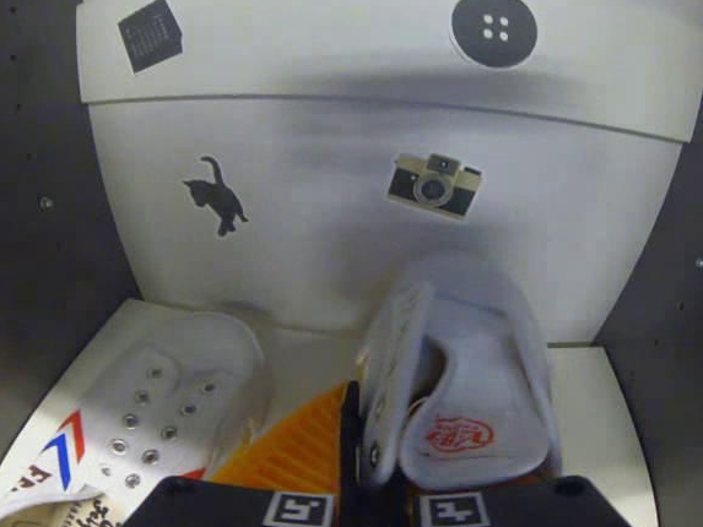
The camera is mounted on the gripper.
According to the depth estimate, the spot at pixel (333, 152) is 19.5 cm from the camera.
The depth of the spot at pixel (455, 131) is 17.8 cm.
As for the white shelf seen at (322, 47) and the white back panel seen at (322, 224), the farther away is the white back panel.
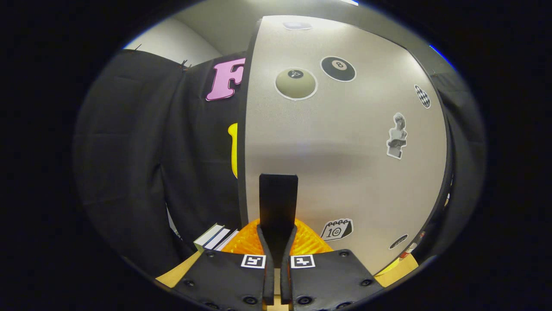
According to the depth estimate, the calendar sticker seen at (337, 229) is 16.7 cm from the camera.
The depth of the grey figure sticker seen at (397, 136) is 14.6 cm.
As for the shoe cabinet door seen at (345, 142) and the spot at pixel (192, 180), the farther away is the spot at pixel (192, 180).
